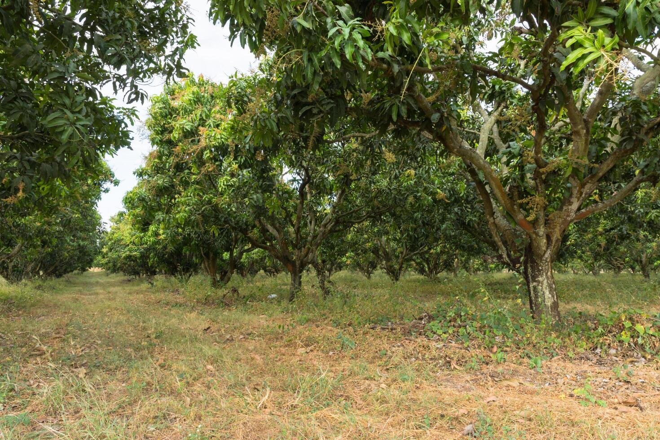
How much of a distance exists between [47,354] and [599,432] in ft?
21.7

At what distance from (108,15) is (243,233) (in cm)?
734

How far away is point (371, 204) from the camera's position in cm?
1109

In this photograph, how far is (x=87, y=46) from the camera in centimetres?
496

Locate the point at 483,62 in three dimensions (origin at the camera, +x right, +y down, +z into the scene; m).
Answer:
(2.42, -2.49, 6.04)

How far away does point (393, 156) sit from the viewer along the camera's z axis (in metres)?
7.53

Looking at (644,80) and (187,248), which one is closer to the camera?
(644,80)

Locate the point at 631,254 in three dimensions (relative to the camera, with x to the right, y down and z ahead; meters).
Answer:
(13.70, 1.58, 17.38)

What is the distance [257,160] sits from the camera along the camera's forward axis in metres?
8.14

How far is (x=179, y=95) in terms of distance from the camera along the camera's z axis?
1020cm

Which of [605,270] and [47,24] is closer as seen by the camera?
[47,24]

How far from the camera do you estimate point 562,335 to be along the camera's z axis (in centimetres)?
587

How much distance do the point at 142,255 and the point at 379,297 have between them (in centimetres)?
1729

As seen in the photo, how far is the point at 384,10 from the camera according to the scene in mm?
4363

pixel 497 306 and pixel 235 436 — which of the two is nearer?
pixel 235 436

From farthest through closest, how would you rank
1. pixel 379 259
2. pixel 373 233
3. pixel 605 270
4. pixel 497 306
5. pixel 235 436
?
pixel 605 270 > pixel 379 259 > pixel 373 233 > pixel 497 306 > pixel 235 436

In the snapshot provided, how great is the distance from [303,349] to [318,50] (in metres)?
4.42

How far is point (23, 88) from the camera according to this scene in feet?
16.4

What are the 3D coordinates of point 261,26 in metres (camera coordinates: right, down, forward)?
(-0.79, -2.24, 4.42)

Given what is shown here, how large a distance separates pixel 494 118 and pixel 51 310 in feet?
40.6

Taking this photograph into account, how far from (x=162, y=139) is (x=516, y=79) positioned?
8.84 m

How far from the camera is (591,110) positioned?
18.0ft

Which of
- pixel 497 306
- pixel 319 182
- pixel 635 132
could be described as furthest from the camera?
pixel 319 182
